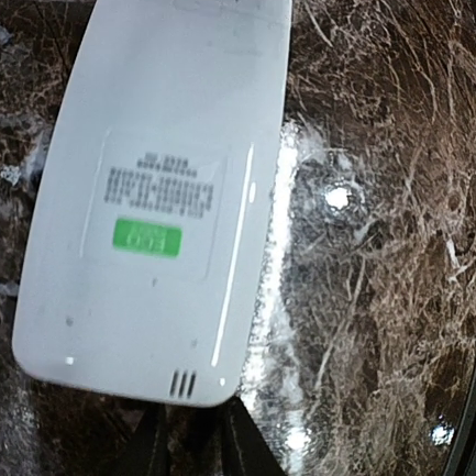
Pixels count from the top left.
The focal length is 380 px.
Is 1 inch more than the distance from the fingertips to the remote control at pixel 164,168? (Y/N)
N.
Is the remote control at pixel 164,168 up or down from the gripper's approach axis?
Up.
